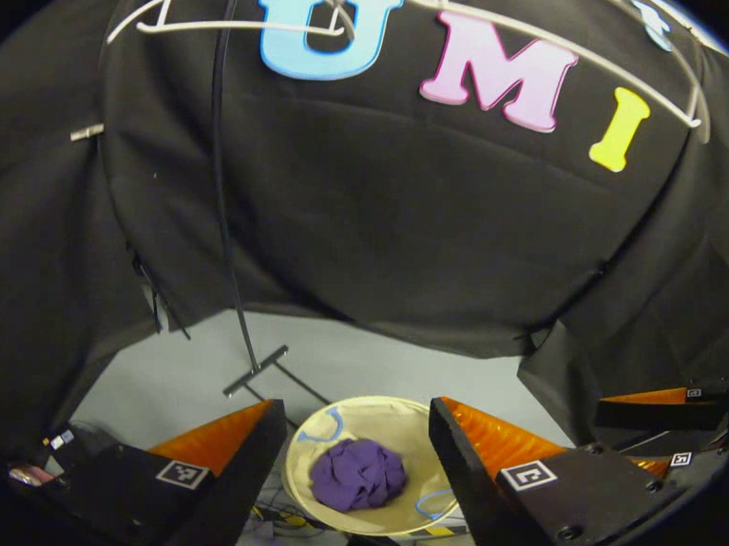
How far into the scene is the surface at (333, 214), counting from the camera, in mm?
The camera is 814 mm from the surface at (333, 214).
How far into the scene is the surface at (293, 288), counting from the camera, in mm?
The camera is 1101 mm from the surface at (293, 288).
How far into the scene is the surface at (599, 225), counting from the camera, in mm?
The camera is 778 mm from the surface at (599, 225).
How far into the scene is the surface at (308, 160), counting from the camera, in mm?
The camera is 695 mm from the surface at (308, 160).
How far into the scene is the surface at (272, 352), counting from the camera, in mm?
The camera is 1213 mm from the surface at (272, 352).
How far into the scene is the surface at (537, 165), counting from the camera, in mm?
The camera is 665 mm from the surface at (537, 165).
